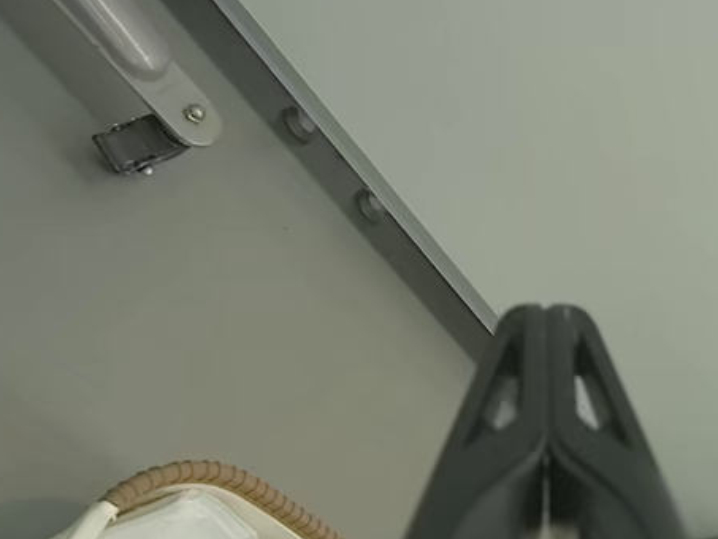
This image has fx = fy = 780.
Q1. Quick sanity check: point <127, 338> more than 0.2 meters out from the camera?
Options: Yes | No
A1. Yes

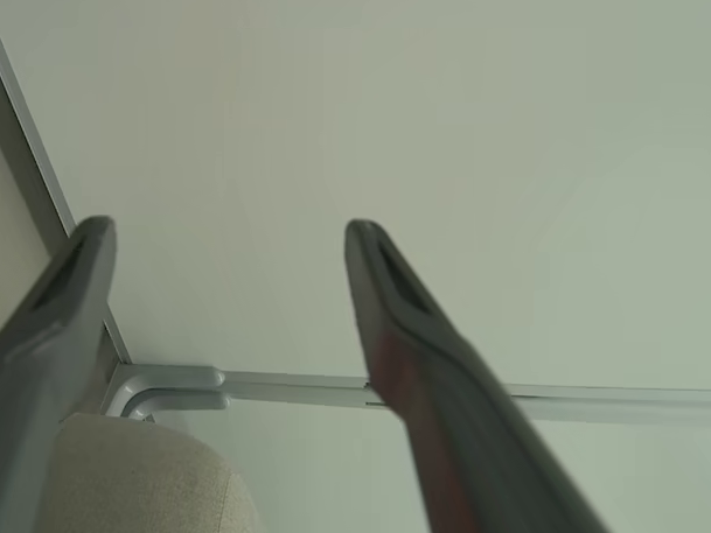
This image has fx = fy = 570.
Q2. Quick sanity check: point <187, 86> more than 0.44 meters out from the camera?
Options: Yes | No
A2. Yes

